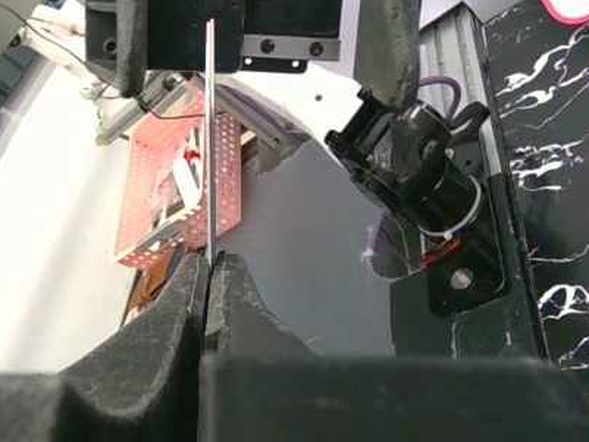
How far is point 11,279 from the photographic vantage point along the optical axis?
225.9 centimetres

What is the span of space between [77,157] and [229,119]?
1857 millimetres

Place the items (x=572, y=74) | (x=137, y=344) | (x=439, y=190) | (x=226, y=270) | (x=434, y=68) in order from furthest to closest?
1. (x=434, y=68)
2. (x=572, y=74)
3. (x=439, y=190)
4. (x=226, y=270)
5. (x=137, y=344)

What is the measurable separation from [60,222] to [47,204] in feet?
0.351

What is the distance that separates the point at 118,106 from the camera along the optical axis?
143.7 centimetres

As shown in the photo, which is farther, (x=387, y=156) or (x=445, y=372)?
(x=387, y=156)

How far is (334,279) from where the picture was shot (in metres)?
0.672

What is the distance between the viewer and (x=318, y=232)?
740 mm

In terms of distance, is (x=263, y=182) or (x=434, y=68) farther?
(x=263, y=182)

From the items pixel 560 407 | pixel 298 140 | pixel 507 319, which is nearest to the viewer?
pixel 560 407

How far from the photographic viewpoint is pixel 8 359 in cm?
209.7

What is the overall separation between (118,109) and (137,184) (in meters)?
0.502

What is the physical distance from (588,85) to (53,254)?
2154 millimetres

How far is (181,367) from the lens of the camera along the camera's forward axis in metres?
0.080

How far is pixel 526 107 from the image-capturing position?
0.606m

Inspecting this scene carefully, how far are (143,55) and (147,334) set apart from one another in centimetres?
10.7

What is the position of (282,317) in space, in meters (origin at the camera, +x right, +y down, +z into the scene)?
(-0.015, 0.105, 0.700)

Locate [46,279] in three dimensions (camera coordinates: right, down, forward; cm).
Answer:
(-91.8, 21.7, 229.4)

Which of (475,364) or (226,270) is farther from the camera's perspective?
(226,270)

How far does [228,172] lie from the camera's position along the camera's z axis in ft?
3.064

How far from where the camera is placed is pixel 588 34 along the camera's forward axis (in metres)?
0.601

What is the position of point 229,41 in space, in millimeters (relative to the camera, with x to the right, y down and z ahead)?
(-26, -70, 245)

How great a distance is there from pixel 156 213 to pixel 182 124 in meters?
0.160
